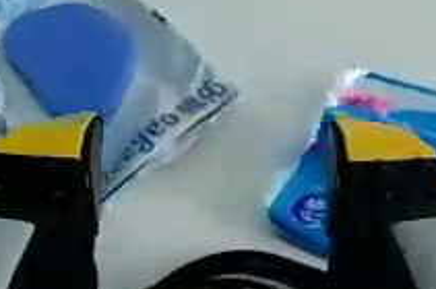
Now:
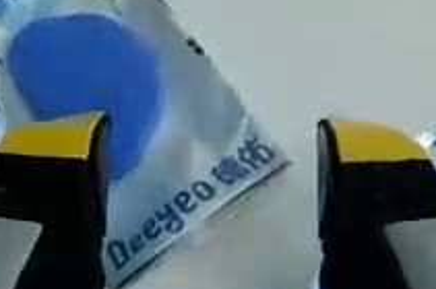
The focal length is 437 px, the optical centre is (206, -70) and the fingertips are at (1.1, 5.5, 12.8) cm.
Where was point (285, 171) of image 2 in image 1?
[236, 99]
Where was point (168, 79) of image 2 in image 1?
[138, 45]
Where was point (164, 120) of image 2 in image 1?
[135, 75]
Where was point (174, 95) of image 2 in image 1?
[143, 56]
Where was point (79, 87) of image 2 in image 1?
[66, 62]
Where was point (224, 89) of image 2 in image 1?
[183, 45]
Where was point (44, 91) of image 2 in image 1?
[36, 68]
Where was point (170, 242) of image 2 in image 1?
[143, 161]
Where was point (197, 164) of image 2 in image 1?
[163, 102]
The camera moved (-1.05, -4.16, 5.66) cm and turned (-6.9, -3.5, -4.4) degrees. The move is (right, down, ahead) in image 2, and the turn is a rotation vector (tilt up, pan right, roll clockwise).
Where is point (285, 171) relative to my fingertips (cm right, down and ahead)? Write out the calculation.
Same point in image 1: (236, 99)
Lens distortion: too large to triangulate
Depth by eye ≈ 18.2 cm
Right of the camera ≈ 3.7 cm
Down from the camera ≈ 11.4 cm
From the fingertips = (right, down, depth) − fingertips = (3.7, 11.4, 18.2) − (1.1, 5.5, 12.8) = (2.6, 5.9, 5.4) cm
Between the fingers? no
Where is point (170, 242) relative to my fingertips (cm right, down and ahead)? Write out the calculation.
Same point in image 1: (143, 161)
Lens distortion: too large to triangulate
Depth by eye ≈ 14.2 cm
Right of the camera ≈ -1.5 cm
Down from the camera ≈ 12.5 cm
From the fingertips = (right, down, depth) − fingertips = (-1.5, 12.5, 14.2) − (1.1, 5.5, 12.8) = (-2.6, 7.0, 1.4) cm
Between the fingers? no
